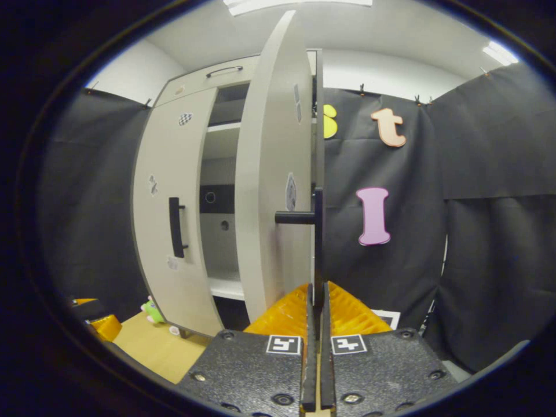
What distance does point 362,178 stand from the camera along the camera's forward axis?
80.8 cm

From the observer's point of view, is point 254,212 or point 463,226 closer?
point 254,212

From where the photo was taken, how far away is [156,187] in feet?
1.157

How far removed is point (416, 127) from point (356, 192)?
623 mm

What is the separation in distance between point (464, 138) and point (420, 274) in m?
0.857

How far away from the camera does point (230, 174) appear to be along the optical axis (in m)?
0.713

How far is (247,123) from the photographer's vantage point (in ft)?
0.359

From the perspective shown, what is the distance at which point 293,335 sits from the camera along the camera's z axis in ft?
0.229

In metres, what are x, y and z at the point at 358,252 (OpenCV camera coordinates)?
(0.374, 0.236, 0.791)

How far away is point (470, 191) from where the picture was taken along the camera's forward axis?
49.5 cm

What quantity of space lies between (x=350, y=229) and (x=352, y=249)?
10.8 cm

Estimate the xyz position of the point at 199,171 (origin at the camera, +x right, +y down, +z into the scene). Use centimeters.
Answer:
(-18.1, -9.3, 38.9)

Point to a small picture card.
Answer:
(386, 317)

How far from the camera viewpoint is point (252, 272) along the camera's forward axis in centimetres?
11.1

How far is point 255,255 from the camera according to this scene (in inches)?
4.31

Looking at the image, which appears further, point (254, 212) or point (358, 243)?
point (358, 243)

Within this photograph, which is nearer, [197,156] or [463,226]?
[197,156]

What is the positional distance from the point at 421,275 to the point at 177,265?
1.083 metres
